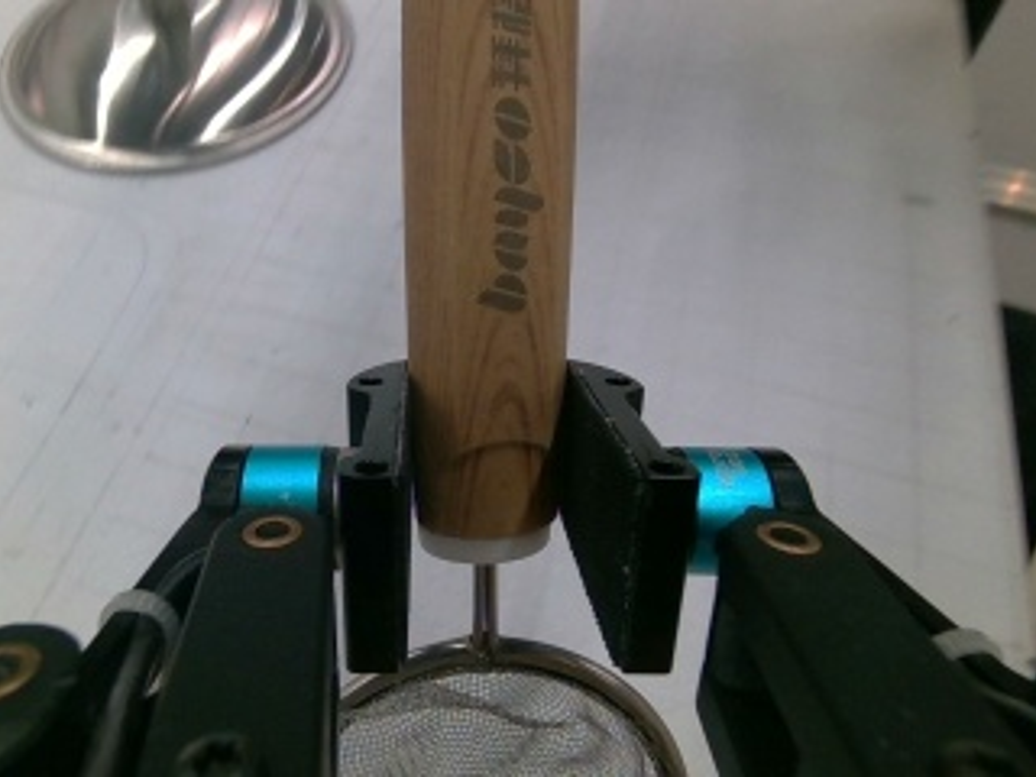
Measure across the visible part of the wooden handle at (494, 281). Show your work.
Physical size ≈ 2.2 cm
Edges: (409, 281), (568, 281)
Size in the image = 568 - 409 = 159 px
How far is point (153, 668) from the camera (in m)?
0.064
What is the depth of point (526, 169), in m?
0.090
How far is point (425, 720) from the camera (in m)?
0.095
